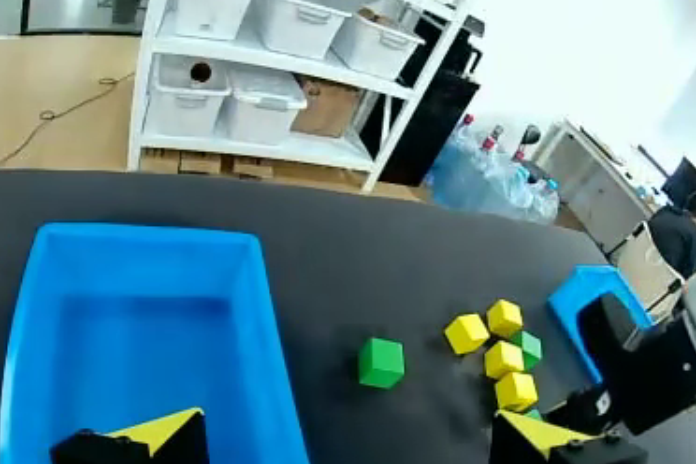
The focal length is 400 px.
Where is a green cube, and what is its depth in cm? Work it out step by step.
Location: (380, 362)
Opposite edges: (381, 339), (381, 388)
Apparent size = 388 - 339 = 49 px
Physical size ≈ 4.2 cm
Distance = focal length * physical size / apparent size = 400 * 4.2 / 49 = 34.3 cm
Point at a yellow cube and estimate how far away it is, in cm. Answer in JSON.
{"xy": [464, 333], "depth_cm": 38.7}
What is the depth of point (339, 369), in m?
0.327
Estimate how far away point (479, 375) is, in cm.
38.9
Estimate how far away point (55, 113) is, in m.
1.377
